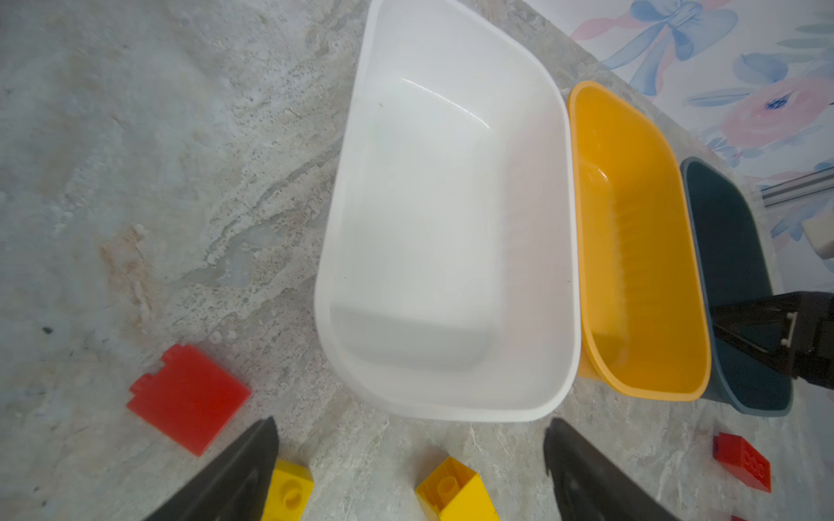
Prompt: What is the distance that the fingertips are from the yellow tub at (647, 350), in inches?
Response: Approximately 11.7in

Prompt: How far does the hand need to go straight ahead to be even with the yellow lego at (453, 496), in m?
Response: Approximately 0.033m

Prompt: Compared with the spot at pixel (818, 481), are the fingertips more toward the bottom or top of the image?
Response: Top

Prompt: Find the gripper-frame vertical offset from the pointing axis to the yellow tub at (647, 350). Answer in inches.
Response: Down: 4.1in

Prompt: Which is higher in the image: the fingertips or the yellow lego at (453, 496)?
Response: The fingertips

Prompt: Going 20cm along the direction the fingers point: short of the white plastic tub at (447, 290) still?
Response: No

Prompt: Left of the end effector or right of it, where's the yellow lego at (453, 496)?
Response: Right

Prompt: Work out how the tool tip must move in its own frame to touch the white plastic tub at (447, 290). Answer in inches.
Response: Right: 1.2in / down: 1.1in / forward: 5.1in

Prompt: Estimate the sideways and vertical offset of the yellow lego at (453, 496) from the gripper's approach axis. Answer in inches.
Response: Right: 1.0in / down: 3.8in

